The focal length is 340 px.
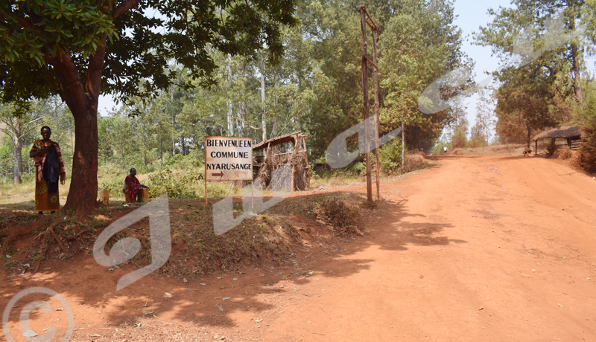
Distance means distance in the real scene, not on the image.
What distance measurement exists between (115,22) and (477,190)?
563 inches

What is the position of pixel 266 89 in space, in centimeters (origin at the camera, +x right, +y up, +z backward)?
(-274, 707, -2967)

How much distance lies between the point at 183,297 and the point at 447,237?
6503 millimetres

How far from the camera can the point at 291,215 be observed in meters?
9.20

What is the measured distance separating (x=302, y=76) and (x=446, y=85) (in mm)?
14223

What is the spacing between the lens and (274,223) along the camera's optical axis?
813cm

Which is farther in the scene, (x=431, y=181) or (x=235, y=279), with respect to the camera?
(x=431, y=181)

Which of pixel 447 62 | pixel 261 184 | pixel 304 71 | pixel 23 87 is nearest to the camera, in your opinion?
pixel 23 87

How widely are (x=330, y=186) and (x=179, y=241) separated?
1135cm

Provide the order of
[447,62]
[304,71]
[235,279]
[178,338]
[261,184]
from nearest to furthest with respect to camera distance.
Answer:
[178,338], [235,279], [261,184], [304,71], [447,62]

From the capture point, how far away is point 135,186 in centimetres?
941

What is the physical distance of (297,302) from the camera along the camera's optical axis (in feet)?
16.6

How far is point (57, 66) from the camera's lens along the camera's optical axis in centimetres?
654

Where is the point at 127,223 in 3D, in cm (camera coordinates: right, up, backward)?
(-336, -104, -675)

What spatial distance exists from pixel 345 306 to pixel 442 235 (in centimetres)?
508

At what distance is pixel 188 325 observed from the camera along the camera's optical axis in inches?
168

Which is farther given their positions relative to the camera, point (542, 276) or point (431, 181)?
point (431, 181)

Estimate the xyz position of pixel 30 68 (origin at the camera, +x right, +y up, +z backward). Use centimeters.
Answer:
(-600, 230, -769)

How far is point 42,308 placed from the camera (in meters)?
4.51

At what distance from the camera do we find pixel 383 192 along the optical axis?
1447cm

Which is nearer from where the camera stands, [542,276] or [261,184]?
[542,276]

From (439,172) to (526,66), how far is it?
11.3m

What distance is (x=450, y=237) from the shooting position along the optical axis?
340 inches
